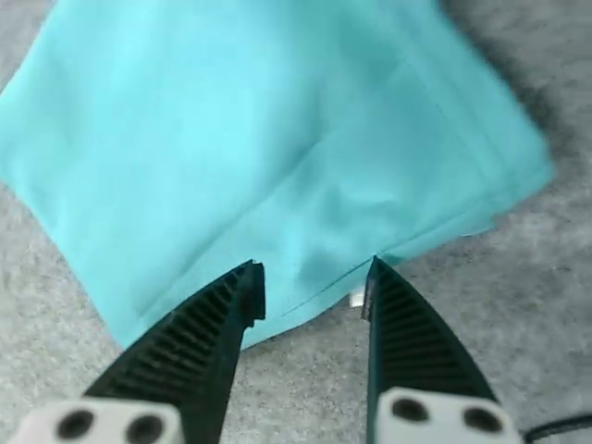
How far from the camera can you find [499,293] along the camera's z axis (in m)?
0.14

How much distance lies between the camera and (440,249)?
0.15 meters

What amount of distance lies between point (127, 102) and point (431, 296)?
14.6cm

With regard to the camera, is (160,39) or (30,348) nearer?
(160,39)

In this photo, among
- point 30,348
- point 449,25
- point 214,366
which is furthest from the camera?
point 30,348

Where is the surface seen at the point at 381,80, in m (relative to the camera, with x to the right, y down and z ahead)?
(0.030, -0.045, 0.138)

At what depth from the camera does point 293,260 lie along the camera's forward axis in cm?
16.3

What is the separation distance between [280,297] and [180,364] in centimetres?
8.2

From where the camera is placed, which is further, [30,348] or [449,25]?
[30,348]

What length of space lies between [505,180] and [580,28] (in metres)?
0.04

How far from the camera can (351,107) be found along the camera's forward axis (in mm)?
145

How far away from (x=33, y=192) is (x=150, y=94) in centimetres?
10.1

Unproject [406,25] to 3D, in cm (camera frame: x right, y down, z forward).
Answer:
(3.5, -5.8, 12.9)

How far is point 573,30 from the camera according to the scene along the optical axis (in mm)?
112

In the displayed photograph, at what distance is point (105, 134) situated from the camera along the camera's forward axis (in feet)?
0.62

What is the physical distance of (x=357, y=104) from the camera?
144mm

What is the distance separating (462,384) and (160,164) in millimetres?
148

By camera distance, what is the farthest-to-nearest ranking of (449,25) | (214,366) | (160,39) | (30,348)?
(30,348), (160,39), (449,25), (214,366)

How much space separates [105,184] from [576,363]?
20.7 centimetres

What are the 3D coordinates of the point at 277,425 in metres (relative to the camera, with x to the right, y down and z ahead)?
(-0.007, 0.105, 0.212)

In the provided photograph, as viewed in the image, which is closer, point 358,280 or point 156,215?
point 358,280

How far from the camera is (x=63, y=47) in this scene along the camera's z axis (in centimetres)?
17.9

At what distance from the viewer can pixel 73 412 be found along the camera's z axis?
2.96 inches
